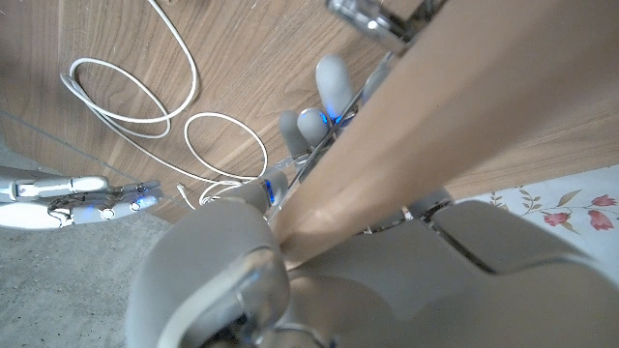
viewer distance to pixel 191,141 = 0.44 metres.
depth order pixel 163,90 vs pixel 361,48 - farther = Pixel 163,90.
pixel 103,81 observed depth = 0.36 metres.
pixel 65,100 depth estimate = 0.41 metres.
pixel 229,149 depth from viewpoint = 0.44 metres.
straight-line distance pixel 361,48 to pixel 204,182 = 0.47 metres.
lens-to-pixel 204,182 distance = 0.56 metres.
